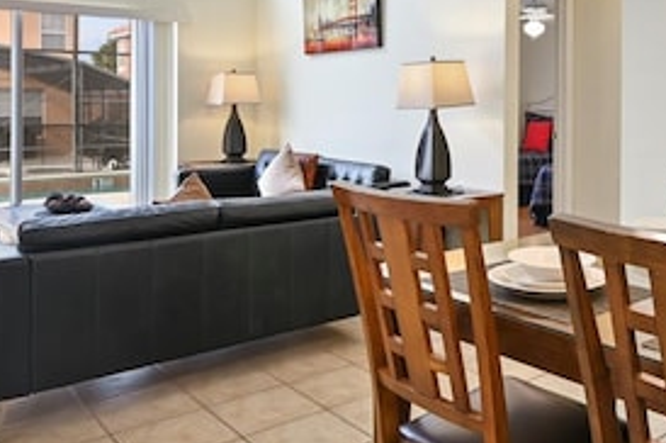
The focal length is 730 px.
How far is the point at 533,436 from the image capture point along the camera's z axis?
163 cm

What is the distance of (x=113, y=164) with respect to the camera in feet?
23.0

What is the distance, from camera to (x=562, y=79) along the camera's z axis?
16.6 ft

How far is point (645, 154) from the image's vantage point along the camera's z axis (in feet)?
10.5

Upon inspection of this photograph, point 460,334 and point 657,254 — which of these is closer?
point 657,254

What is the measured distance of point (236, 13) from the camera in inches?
277

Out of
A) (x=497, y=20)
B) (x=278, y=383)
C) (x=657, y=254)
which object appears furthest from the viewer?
(x=497, y=20)

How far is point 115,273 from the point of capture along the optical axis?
3065 mm

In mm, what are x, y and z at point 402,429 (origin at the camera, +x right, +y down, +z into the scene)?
(173, 470, 1778)

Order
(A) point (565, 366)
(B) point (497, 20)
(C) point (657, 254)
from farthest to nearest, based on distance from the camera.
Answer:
1. (B) point (497, 20)
2. (A) point (565, 366)
3. (C) point (657, 254)

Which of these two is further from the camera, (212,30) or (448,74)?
(212,30)

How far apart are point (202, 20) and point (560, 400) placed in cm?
582

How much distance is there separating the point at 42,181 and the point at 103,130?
63 centimetres

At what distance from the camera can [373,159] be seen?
5.63m

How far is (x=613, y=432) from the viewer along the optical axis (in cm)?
121

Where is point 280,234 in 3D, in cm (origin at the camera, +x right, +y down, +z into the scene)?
(-21, 4, 342)

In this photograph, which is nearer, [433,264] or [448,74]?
[433,264]

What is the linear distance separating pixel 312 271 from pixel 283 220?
30cm

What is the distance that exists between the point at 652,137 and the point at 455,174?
1777 mm

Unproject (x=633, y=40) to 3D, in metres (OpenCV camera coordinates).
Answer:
(1.40, -0.84, 3.17)

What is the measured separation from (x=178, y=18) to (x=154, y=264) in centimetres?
413

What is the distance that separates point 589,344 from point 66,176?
6.23 meters

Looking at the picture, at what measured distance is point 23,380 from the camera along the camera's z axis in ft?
9.76
